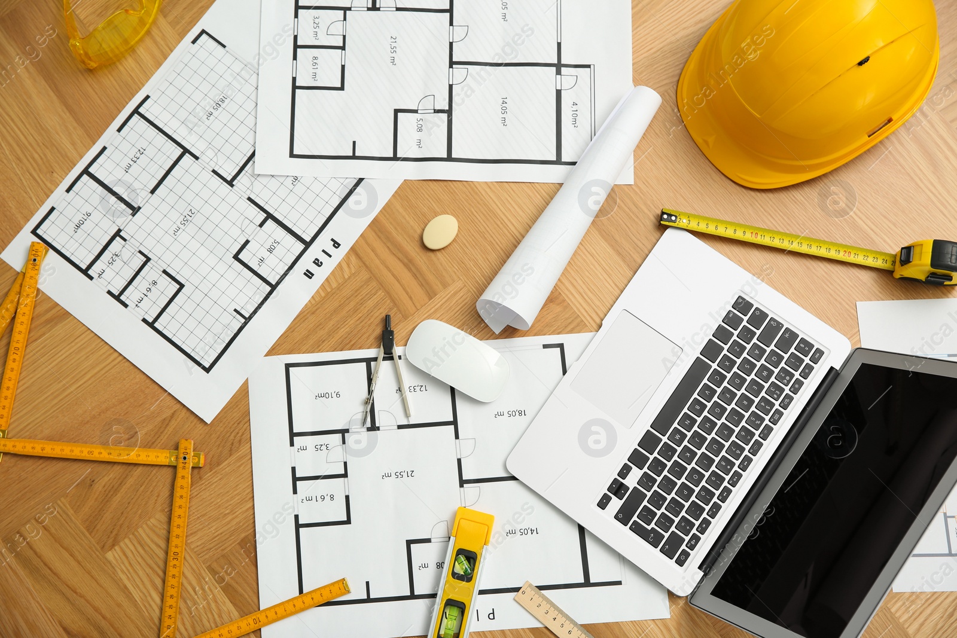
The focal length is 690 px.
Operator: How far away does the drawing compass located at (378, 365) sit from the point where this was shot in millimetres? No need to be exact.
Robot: 743 millimeters
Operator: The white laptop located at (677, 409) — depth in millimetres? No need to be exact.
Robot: 732 millimeters
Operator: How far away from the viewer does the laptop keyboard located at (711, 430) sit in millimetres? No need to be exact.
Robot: 729 millimeters
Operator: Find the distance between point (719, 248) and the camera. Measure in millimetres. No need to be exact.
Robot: 767 millimeters
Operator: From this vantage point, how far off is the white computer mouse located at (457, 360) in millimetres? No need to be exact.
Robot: 726 millimeters
